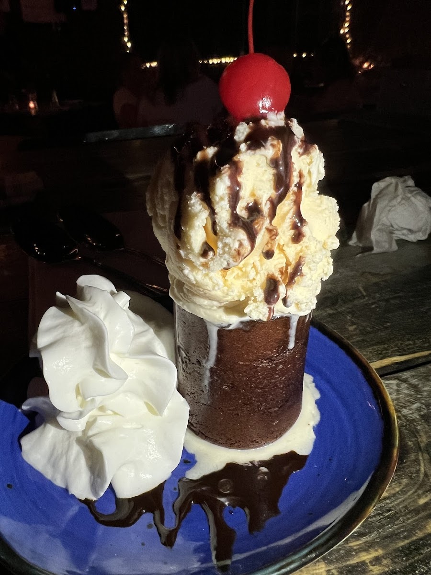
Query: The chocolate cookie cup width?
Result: 63 mm
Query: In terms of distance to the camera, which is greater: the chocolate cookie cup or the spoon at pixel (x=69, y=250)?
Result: The farther one is the spoon.
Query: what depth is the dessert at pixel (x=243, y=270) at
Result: The camera is 226 mm from the dessert at pixel (x=243, y=270).
